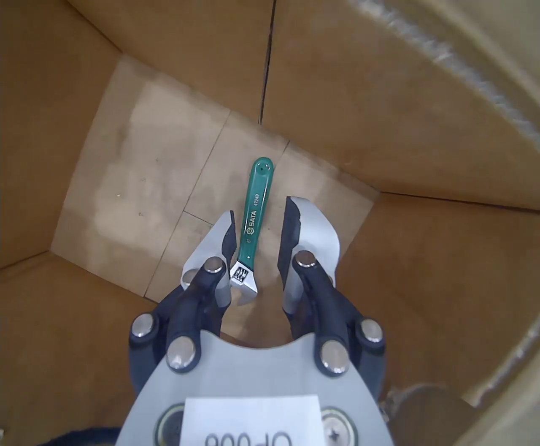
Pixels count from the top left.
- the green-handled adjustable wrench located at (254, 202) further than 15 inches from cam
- No
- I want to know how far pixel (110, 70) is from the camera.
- 7.1 inches
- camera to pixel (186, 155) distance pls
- 7.9 inches
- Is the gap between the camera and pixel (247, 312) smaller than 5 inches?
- No
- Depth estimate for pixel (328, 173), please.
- 8.1 inches
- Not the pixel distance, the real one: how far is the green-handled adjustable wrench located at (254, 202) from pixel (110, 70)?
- 7.3 inches
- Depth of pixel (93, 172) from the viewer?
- 7.9 inches
